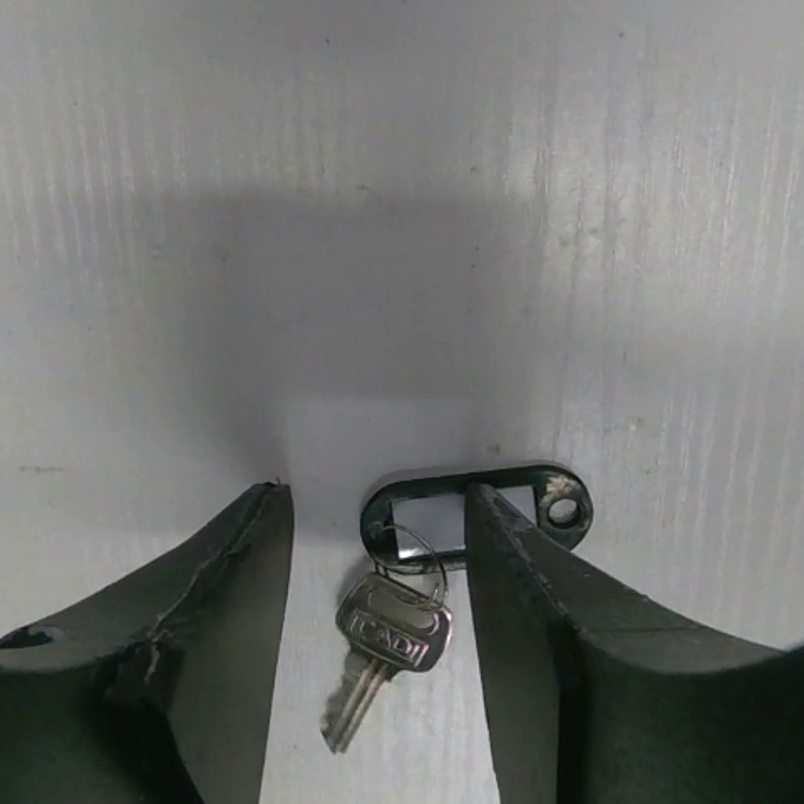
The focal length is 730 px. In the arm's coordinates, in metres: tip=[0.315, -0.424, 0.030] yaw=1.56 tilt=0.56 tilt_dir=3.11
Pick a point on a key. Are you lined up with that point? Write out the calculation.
Key: at (396, 623)
Going straight down, the gripper lands at: (376, 500)
Gap right in the picture ≈ 0.004 m
Gap up in the picture ≈ -0.027 m
Picture right, in the arm's axes = (cos(yaw), sin(yaw)) = (cos(1.56), sin(1.56)) = (0.011, 1.000)
Picture up, in the arm's axes = (-sin(yaw), cos(yaw)) = (-1.000, 0.011)
Move = gap right × picture right + gap up × picture up = 0.004 × (0.011, 1.000) + (-0.027) × (-1.000, 0.011) = (0.027, 0.004) m
New position = tip + move = (0.315, -0.424) + (0.027, 0.004) = (0.342, -0.420) m
Distance to move = √(0.027² + 0.004²) = 0.027 m
Lined up (within 0.02 m)? 0.027 ≥ 0.02, so no
